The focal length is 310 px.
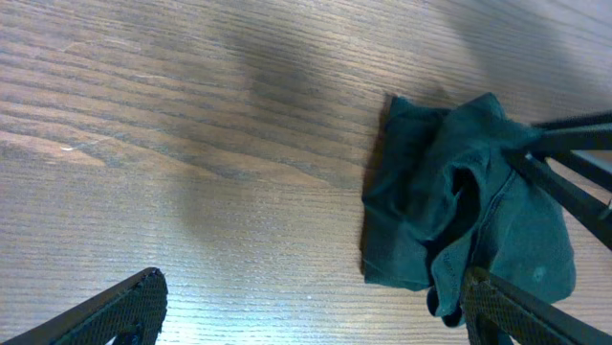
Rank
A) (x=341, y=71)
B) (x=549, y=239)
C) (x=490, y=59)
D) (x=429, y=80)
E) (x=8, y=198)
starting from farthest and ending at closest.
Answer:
(x=490, y=59), (x=429, y=80), (x=341, y=71), (x=549, y=239), (x=8, y=198)

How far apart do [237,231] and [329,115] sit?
11.6 cm

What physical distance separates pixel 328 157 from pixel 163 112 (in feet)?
0.415

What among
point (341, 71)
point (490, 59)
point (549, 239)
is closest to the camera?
point (549, 239)

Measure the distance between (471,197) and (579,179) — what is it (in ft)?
0.681

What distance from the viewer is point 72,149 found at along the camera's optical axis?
20.4 cm

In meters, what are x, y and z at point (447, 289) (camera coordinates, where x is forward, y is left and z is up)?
(0.202, -0.091, -0.076)

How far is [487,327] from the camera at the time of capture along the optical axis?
8.2 cm

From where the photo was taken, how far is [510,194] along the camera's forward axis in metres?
0.196

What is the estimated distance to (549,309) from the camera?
0.215 feet

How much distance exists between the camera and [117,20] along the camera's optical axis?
22.5cm

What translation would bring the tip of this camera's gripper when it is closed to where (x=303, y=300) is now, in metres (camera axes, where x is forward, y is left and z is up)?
(0.130, 0.003, -0.059)

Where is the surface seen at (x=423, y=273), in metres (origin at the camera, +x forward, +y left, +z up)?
(0.208, -0.077, -0.067)

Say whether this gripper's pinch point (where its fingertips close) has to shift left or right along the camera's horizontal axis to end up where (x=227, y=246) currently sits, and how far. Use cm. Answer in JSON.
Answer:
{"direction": "left", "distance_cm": 5.6}

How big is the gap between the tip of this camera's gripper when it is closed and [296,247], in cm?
13.7

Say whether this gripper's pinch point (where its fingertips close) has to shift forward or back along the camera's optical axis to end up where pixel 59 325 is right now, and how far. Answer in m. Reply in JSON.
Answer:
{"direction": "back", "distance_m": 0.034}

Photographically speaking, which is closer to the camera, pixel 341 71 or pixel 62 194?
pixel 62 194

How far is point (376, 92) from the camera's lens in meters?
0.270

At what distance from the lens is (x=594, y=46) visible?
0.353 m

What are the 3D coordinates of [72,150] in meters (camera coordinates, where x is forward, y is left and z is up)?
(0.204, 0.157, 0.015)

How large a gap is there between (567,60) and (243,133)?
36.2cm

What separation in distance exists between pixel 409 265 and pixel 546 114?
241mm

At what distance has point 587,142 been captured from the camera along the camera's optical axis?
0.149 meters

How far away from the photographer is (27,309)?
0.184 meters

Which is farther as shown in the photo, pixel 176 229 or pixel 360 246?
pixel 360 246

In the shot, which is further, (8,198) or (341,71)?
(341,71)

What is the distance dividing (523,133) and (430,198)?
0.064 metres
